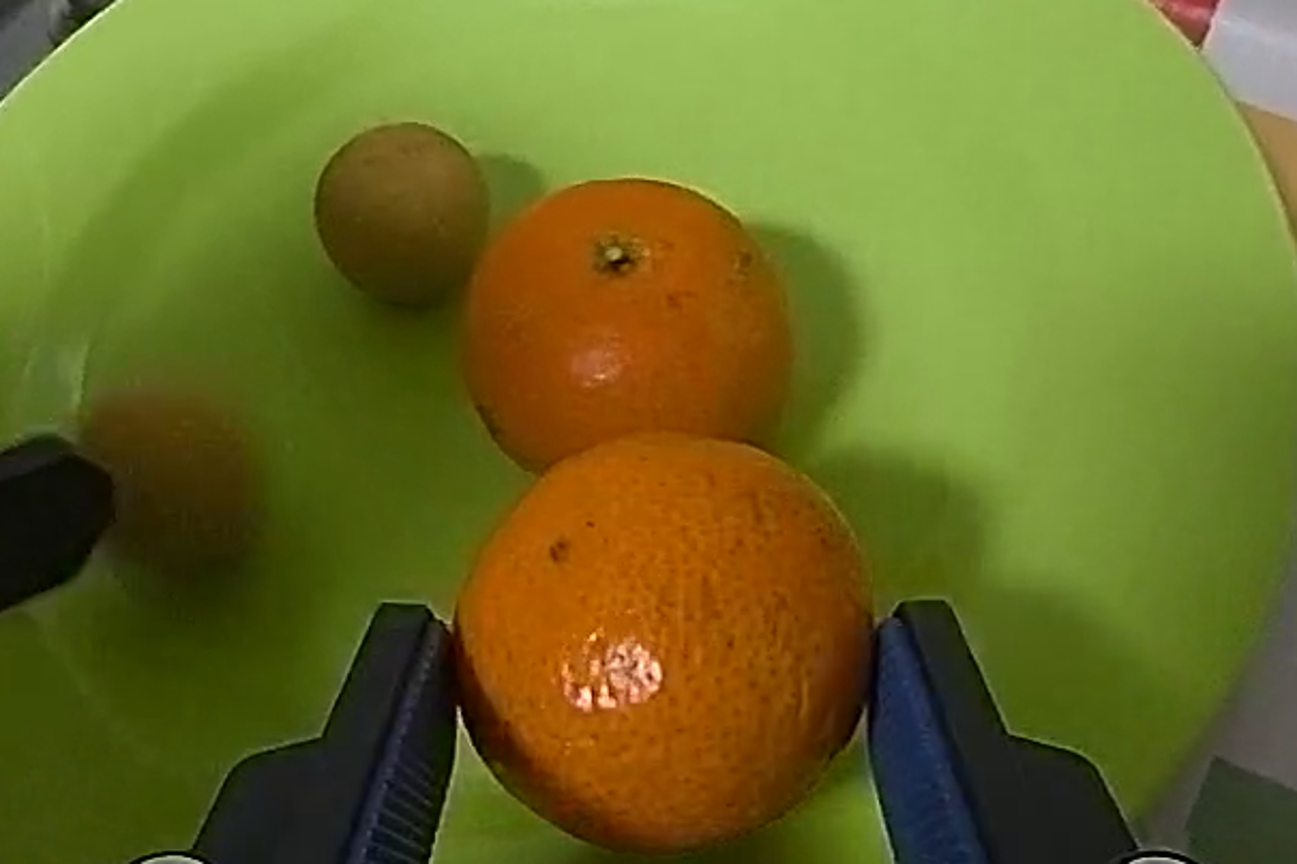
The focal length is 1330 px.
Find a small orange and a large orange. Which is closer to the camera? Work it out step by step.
Small orange: at (659, 622), depth ≈ 10.8 cm
Large orange: at (622, 303), depth ≈ 15.0 cm
Compare the depths: 10.8 < 15.0
Closer: small orange
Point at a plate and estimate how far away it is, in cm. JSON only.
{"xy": [1004, 187], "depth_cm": 18.5}
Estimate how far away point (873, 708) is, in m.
0.115
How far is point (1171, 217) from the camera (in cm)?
17.0
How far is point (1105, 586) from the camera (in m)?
0.141
